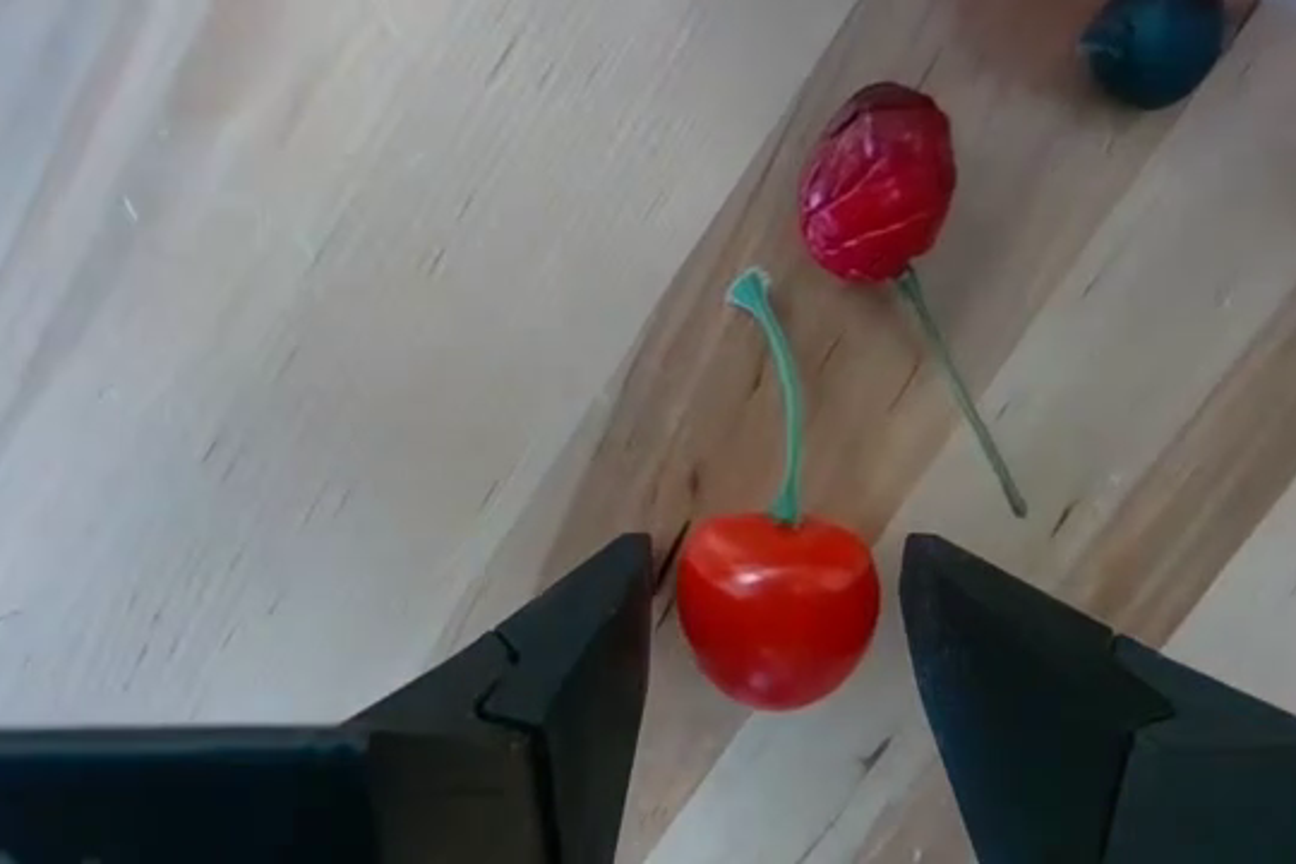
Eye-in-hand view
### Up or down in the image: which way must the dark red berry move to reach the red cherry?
down

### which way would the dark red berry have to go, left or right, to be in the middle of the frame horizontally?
left

